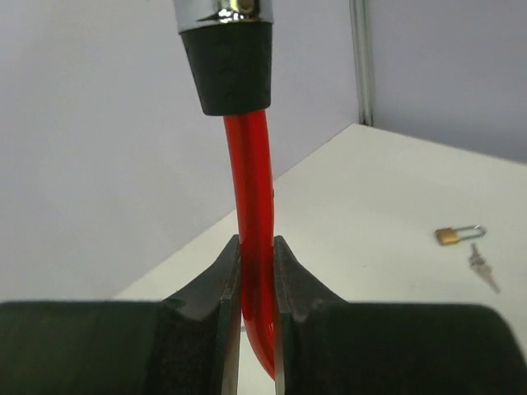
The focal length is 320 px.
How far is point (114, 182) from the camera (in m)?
0.55
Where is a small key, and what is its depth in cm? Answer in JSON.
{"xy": [480, 267], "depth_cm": 47.5}
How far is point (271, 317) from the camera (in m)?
0.12
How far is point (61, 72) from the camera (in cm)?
44.3
